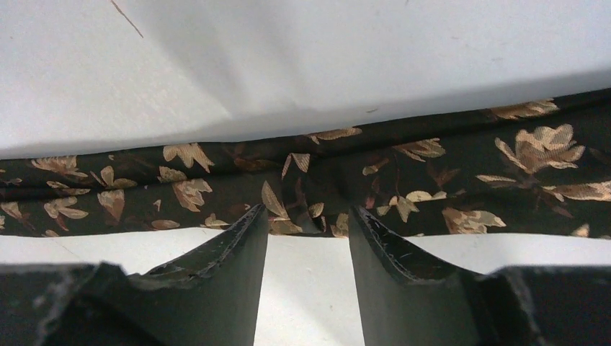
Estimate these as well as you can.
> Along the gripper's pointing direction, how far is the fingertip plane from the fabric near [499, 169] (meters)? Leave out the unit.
0.006
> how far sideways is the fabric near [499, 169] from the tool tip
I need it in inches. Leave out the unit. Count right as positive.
+3.3
